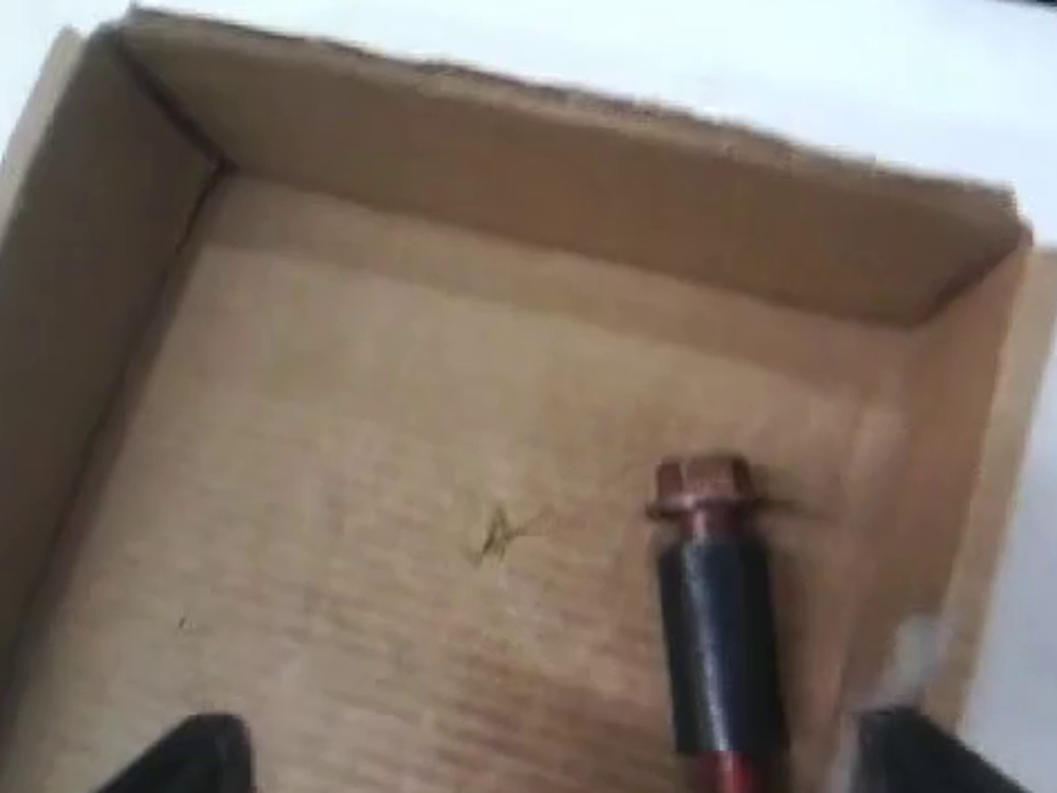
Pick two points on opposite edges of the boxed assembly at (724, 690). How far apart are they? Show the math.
Real size ≈ 1.7 cm
Edge pixels: (671, 696), (780, 684)
Size in pixels = √((780 - 671)² + (696 - 684)²) = 110 px
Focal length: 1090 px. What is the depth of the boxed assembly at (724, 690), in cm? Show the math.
Depth = focal length · real size / size in pixels = 1090 · 1.7 / 110 = 16.8 cm
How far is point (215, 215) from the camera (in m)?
0.204
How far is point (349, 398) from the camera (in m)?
0.193
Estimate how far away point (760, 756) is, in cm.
16.7
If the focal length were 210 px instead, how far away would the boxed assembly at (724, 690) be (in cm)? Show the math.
Depth = focal length · real size / size in pixels = 210 · 1.7 / 110 = 3.2 cm
